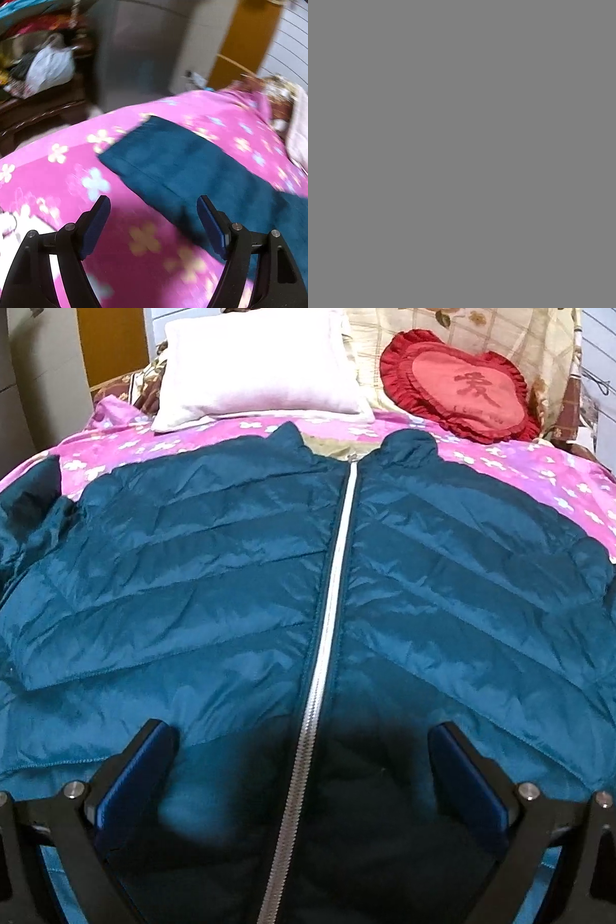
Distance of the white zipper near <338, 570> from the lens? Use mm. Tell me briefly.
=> The distance from the camera to the white zipper near <338, 570> is 183mm.
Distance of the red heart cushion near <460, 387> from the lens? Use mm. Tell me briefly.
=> The distance from the camera to the red heart cushion near <460, 387> is 544mm.
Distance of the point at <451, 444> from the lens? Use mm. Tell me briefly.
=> The distance from the camera to the point at <451, 444> is 425mm.
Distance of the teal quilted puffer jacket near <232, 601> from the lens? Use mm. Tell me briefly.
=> The distance from the camera to the teal quilted puffer jacket near <232, 601> is 162mm.
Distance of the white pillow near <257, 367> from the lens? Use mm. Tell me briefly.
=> The distance from the camera to the white pillow near <257, 367> is 447mm.
